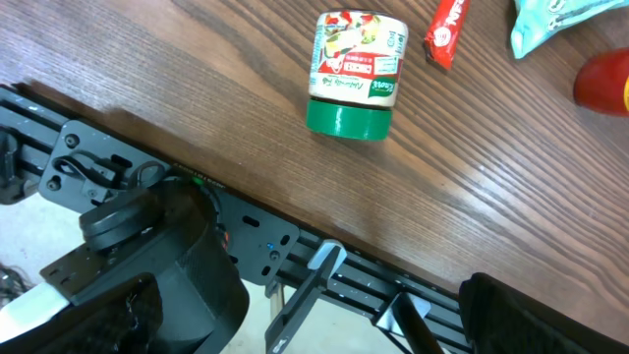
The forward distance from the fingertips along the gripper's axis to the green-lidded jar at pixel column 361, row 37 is 16 cm.
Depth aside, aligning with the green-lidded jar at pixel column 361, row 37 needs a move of 3 cm right and 6 cm up.
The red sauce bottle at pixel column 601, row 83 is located 35 cm from the end effector's fingertips.
